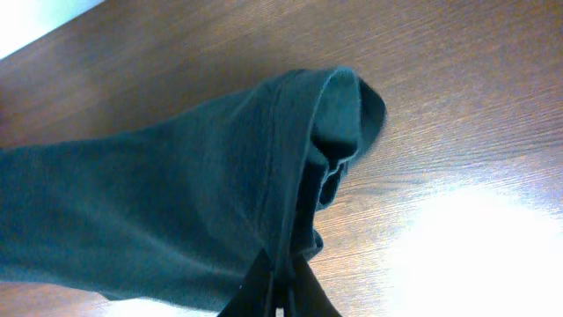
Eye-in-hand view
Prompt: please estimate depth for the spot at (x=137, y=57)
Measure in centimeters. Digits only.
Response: 45.9

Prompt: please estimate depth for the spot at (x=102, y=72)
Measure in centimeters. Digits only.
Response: 47.7

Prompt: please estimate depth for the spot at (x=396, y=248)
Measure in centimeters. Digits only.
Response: 38.4

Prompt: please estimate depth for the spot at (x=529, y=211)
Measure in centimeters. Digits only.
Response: 34.5

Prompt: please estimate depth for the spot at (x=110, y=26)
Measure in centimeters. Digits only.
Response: 46.8

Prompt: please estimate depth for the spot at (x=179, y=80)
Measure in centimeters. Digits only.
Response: 44.4

